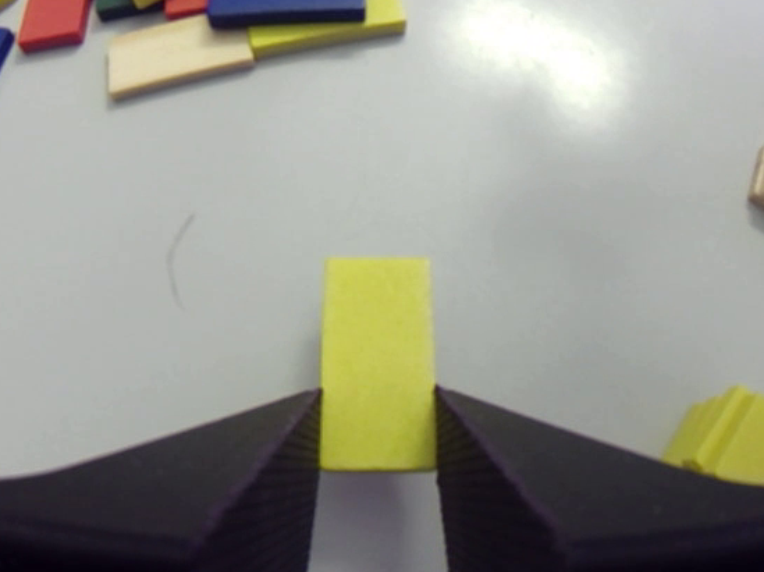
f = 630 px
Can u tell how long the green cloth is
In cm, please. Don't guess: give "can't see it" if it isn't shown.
can't see it
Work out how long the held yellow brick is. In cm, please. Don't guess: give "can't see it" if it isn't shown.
About 4.6 centimeters.
